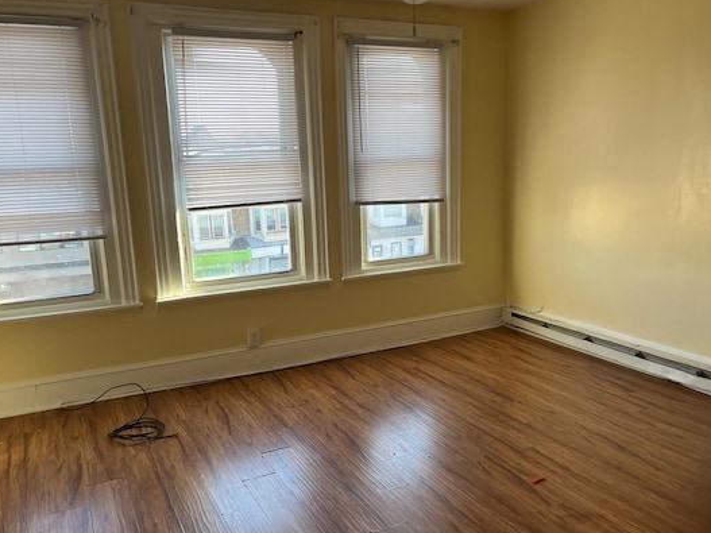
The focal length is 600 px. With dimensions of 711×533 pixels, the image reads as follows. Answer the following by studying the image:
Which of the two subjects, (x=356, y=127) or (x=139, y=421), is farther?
(x=356, y=127)

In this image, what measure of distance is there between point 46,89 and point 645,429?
3612mm

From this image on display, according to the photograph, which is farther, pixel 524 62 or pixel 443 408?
pixel 524 62

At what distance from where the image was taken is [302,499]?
8.21 feet

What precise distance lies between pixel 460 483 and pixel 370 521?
47 cm

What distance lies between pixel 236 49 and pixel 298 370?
6.83 feet

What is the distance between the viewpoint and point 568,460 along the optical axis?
8.86ft

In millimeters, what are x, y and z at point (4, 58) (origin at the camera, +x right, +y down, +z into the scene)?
(-1819, -1077, 3233)

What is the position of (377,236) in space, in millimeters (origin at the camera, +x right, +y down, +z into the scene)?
(160, -216, 4396)

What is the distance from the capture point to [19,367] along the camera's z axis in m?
3.47

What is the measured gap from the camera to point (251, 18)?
373cm

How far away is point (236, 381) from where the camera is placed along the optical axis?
12.8 feet

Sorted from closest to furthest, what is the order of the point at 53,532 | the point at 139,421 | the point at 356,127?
the point at 53,532 < the point at 139,421 < the point at 356,127

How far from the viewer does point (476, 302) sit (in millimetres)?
4804

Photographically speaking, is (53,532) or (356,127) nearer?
(53,532)

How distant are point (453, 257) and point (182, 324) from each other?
2.07m

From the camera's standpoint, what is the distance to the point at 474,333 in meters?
4.72

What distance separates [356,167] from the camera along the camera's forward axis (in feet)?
13.6

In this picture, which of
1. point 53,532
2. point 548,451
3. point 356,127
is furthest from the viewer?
point 356,127

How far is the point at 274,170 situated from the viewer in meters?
3.92

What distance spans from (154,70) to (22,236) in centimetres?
119

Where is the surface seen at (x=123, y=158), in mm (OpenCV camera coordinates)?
(-1336, -621, 3545)

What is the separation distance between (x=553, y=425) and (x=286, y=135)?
2.40 meters
